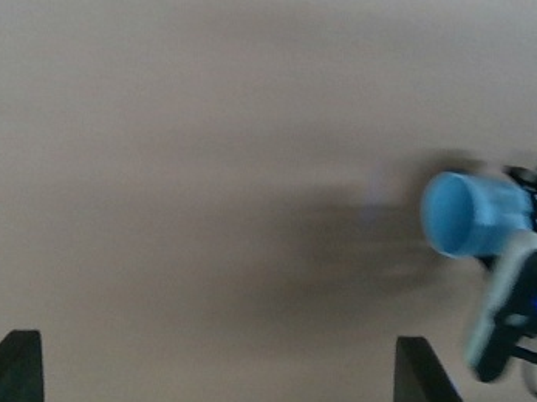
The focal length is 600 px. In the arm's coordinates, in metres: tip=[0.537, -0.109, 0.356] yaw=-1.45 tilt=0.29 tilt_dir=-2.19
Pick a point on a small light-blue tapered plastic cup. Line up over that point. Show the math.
Small light-blue tapered plastic cup: at (471, 212)
Spot straight below the gripper: (149, 101)
Error right in the picture ≈ 0.263 m
Error up in the picture ≈ -0.100 m
Picture right, in the arm's axes = (cos(yaw), sin(yaw)) = (cos(-1.45), sin(-1.45)) = (0.121, -0.993)
Picture up, in the arm's axes = (-sin(yaw), cos(yaw)) = (0.993, 0.121)
Move = error right × picture right + error up × picture up = 0.263 × (0.121, -0.993) + (-0.100) × (0.993, 0.121) = (-0.067, -0.273) m
New position = tip + move = (0.537, -0.109) + (-0.067, -0.273) = (0.470, -0.382) m
Length of the move = √((-0.067)² + (-0.273)²) = 0.281 m
Lined up to begin with (within 0.02 m)? 0.281 ≥ 0.02, so no
